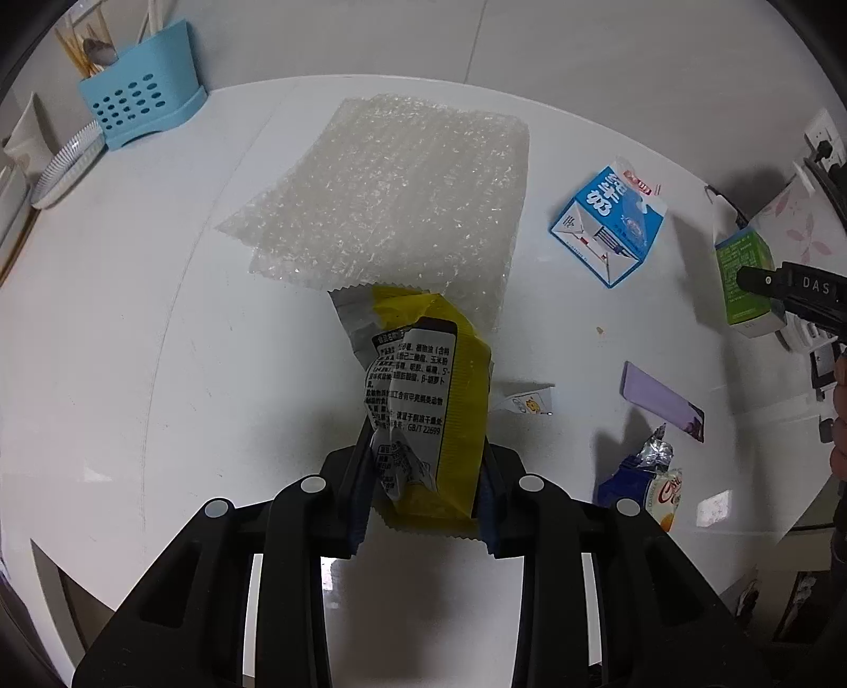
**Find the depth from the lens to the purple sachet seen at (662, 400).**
188 mm

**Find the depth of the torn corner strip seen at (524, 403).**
179 mm

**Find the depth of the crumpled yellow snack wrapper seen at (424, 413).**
85 mm

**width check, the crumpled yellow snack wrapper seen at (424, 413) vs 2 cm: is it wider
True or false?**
true

